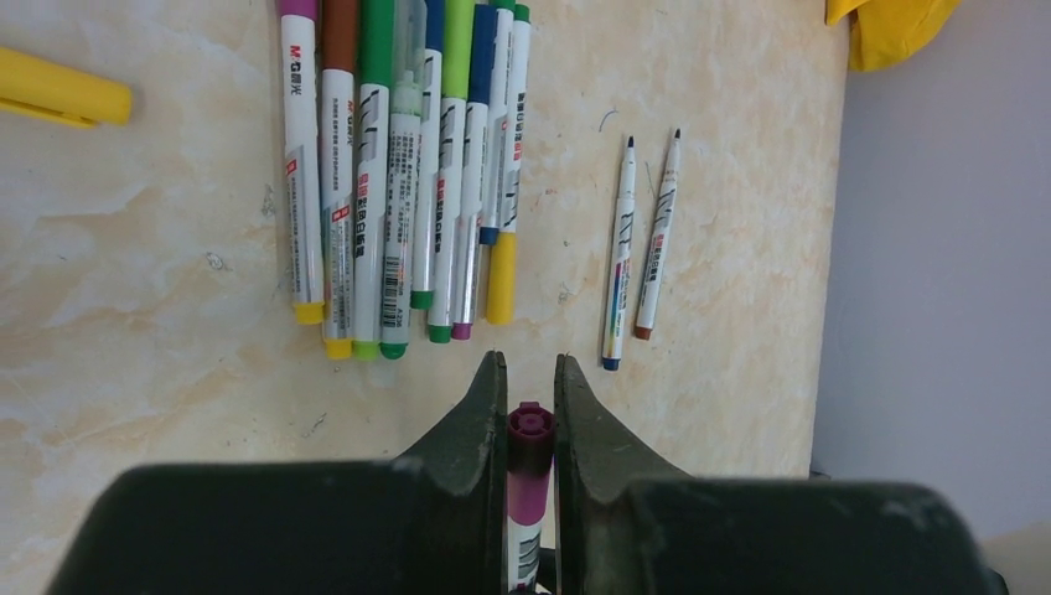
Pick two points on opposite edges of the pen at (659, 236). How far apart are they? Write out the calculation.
Real span: about 13.6 cm
Endpoints: (642, 339), (678, 129)
Span in the image = sqrt((678 - 642)^2 + (339 - 129)^2) = 213 px
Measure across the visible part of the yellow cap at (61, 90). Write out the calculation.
Real span: about 1.4 cm
Endpoints: (53, 121), (68, 68)
Span in the image = sqrt((68 - 53)^2 + (121 - 68)^2) = 55 px
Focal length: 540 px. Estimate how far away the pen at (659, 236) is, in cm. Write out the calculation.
Depth = focal length * real span / span in the image = 540 * 13.6 / 213 = 34.5 cm
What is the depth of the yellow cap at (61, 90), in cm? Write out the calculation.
Depth = focal length * real span / span in the image = 540 * 1.4 / 55 = 13.7 cm
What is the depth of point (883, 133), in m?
0.61
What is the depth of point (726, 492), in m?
0.03
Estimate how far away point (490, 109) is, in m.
0.23
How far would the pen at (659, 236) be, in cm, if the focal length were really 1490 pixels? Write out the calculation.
Depth = focal length * real span / span in the image = 1490 * 13.6 / 213 = 95.1 cm
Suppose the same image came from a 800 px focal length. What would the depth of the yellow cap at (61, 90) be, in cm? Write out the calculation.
Depth = focal length * real span / span in the image = 800 * 1.4 / 55 = 20.4 cm
